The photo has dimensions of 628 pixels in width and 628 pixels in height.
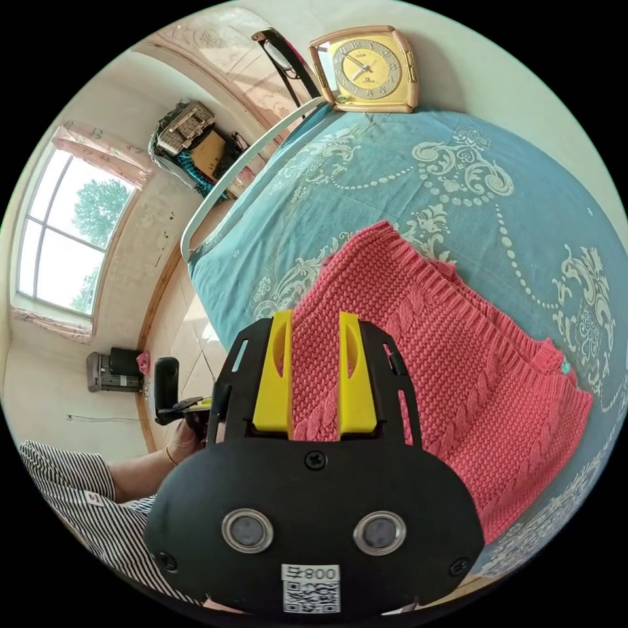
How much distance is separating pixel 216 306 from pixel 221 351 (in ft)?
3.205

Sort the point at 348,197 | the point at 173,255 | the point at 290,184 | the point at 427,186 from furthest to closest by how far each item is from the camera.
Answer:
the point at 173,255
the point at 290,184
the point at 348,197
the point at 427,186

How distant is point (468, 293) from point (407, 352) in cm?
12.8

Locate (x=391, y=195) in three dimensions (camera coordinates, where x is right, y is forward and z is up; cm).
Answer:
(14.6, 29.1, 24.0)

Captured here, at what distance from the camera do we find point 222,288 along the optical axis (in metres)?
0.450

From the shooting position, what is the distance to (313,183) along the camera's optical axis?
392mm

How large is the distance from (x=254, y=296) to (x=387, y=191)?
14.04 inches

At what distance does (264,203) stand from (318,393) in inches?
20.21

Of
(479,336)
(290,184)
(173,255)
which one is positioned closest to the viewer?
(479,336)

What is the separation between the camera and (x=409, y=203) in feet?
0.893

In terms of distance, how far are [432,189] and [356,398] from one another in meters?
0.392

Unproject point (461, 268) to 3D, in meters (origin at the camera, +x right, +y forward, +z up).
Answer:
(0.217, 0.217, 0.076)

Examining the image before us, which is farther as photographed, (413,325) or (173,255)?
(173,255)

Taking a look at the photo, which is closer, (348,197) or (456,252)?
(456,252)

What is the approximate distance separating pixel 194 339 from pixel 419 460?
6.162 feet

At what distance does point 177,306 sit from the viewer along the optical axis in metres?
1.893

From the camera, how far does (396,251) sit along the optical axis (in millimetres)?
232

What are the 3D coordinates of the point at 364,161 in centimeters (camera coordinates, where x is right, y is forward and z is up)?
(11.6, 33.8, 38.4)

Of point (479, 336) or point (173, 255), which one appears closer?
point (479, 336)

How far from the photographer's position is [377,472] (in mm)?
41

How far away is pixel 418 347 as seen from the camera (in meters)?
0.195

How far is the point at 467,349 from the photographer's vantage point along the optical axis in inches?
7.08

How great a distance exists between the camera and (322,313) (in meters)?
0.245
